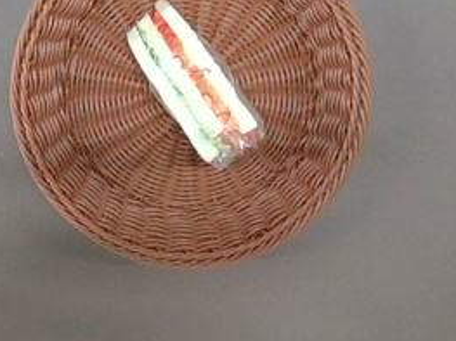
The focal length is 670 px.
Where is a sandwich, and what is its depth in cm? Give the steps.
Location: (191, 82)
Edge pixels: (163, 104), (219, 64)
Span in the image = sqrt((219 - 163)^2 + (104 - 64)^2) = 69 px
Actual span ≈ 5.2 cm
Distance = focal length * actual span / span in the image = 670 * 5.2 / 69 = 50.5 cm
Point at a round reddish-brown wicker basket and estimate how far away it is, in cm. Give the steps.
Location: (68, 132)
Edge pixels: (11, 87), (371, 87)
Span in the image = 371 - 11 = 360 px
Actual span ≈ 29.2 cm
Distance = focal length * actual span / span in the image = 670 * 29.2 / 360 = 54.3 cm
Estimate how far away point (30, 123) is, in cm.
56.0
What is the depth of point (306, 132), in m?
0.593
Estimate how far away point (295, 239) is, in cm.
63.0
